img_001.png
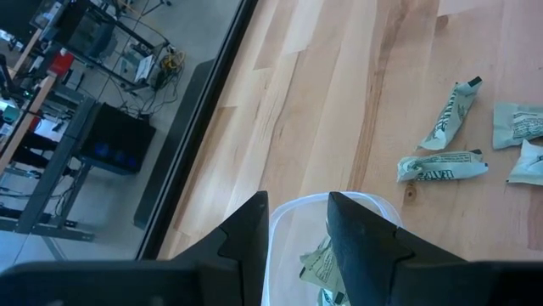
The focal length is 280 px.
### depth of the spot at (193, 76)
Estimated at 97.0 inches.

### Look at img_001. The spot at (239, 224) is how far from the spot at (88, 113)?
About 108.7 inches, straight-line.

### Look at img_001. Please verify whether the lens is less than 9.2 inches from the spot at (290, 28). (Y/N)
N

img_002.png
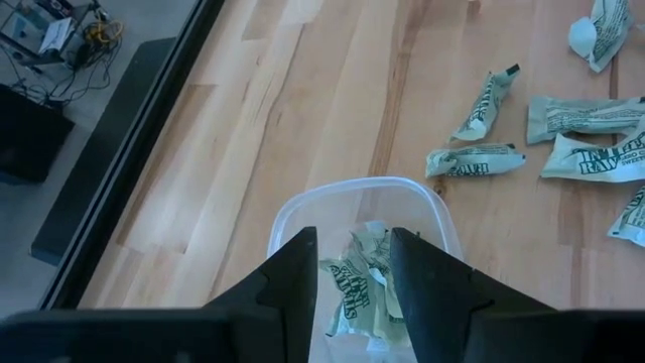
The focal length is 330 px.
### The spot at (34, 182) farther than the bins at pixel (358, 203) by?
Approximately 70.1 inches.

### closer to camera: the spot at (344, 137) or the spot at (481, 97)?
The spot at (481, 97) is closer to the camera.

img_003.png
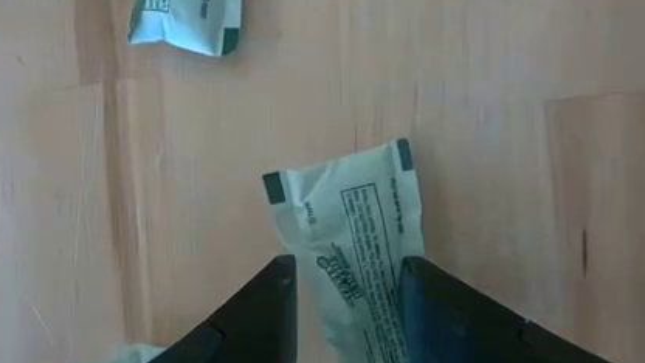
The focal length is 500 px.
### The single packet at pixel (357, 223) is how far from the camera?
Maybe 4.5 inches.

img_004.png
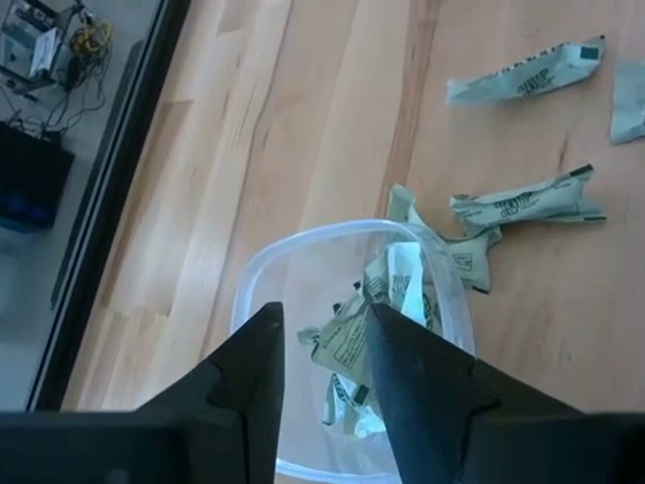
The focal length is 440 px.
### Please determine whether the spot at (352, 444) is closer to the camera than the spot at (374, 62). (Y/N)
Y

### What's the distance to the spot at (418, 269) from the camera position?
That's 5.5 inches.

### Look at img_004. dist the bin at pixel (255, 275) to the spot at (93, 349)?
Straight line: 8.6 inches.

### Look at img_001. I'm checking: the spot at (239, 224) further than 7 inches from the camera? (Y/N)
N

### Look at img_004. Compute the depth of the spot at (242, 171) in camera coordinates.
The depth is 10.9 inches.

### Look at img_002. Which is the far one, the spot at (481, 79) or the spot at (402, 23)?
The spot at (402, 23).

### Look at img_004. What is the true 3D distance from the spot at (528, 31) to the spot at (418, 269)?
Around 5.2 inches.

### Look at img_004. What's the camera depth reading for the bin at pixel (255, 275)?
The bin at pixel (255, 275) sits about 6.9 inches away.

